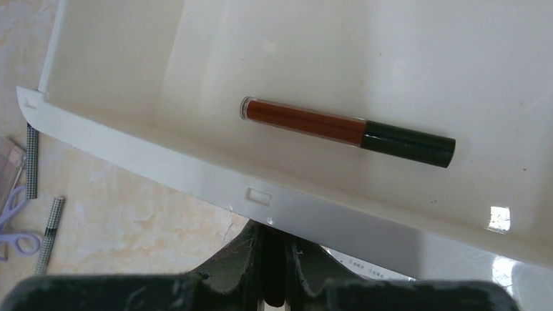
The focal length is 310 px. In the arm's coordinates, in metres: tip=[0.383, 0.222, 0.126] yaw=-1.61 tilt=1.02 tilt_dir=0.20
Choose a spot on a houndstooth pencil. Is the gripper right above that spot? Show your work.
Houndstooth pencil: pixel (59, 200)
Spot straight below the gripper: (275, 216)
Error right in the picture ~ -0.298 m
Error up in the picture ~ 0.011 m
Picture right, in the arm's axes = (cos(yaw), sin(yaw)) = (cos(-1.61), sin(-1.61)) = (-0.039, -0.999)
Picture up, in the arm's axes = (-sin(yaw), cos(yaw)) = (0.999, -0.039)
Move = error right * picture right + error up * picture up = -0.298 * (-0.039, -0.999) + 0.011 * (0.999, -0.039) = (0.023, 0.297) m
New position = tip + move = (0.383, 0.222) + (0.023, 0.297) = (0.406, 0.519) m
Distance to move = sqrt(0.023**2 + 0.297**2) = 0.298 m
Lined up (within 0.02 m)? 0.298 >= 0.02, so no
